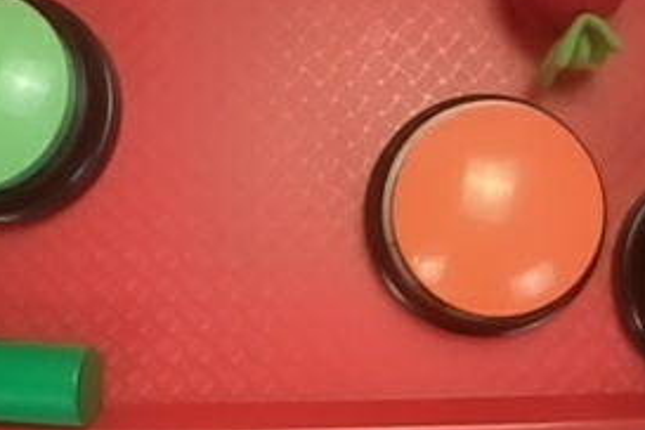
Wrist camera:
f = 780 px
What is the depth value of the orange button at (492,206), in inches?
10.2in, roughly.

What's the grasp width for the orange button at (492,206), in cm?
I'd put it at 7.4cm.

